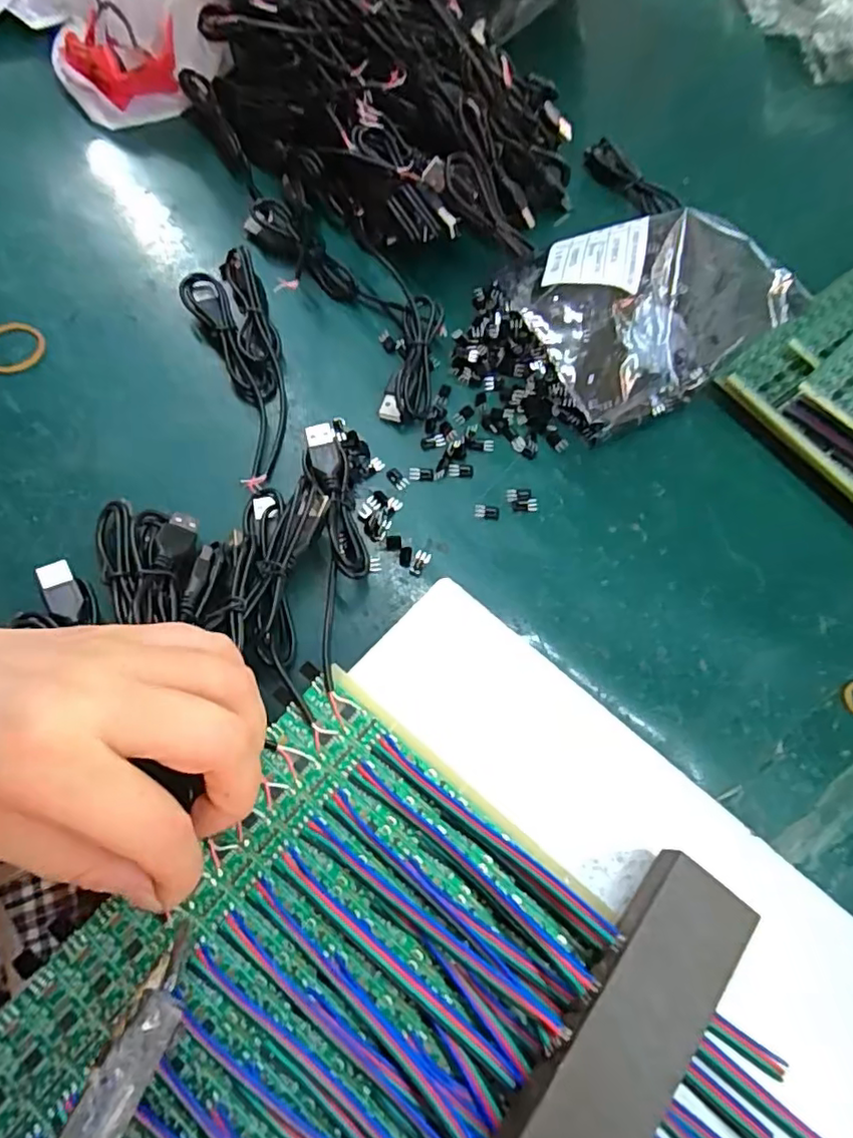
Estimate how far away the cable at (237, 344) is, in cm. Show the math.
Edges: (192, 272), (266, 485)
True size ≈ 11.9 cm
Size in the image = √((266 − 192)² + (485 − 272)²) = 225 px
Focal length ≈ 610 px
Depth = focal length × true size ÷ size in the image = 610 × 11.9 ÷ 225 = 32.3 cm
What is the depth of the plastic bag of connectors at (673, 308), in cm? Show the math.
Edges: (565, 395), (774, 259)
True size ≈ 13.3 cm
Size in the image = √((774 − 565)² + (395 − 259)²) = 249 px
Depth = focal length × true size ÷ size in the image = 610 × 13.3 ÷ 249 = 32.6 cm
